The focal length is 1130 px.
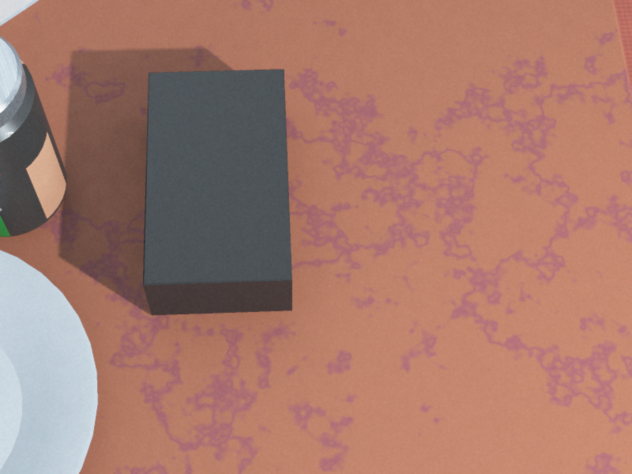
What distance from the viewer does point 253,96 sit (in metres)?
0.673

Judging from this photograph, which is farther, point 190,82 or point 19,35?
point 19,35

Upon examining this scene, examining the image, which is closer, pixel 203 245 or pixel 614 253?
pixel 203 245

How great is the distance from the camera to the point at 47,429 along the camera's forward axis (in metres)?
0.614

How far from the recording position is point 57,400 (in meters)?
0.620

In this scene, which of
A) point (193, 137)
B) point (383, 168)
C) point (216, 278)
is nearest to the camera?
point (216, 278)

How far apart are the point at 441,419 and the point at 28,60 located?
0.354m

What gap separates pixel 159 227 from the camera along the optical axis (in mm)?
633

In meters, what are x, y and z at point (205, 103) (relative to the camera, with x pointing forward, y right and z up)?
(0.670, -0.066, 0.079)

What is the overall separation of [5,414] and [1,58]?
0.641ft

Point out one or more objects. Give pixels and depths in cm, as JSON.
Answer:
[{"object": "box", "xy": [217, 193], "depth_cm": 64.3}]

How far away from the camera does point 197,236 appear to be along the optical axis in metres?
0.631

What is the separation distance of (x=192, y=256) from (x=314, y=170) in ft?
0.380

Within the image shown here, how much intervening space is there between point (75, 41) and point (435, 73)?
0.782 feet

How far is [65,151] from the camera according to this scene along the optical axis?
0.706 m

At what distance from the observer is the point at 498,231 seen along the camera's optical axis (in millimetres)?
686

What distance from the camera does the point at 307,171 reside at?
0.703 meters

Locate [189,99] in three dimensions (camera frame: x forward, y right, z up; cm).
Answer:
(67.2, -7.6, 8.2)
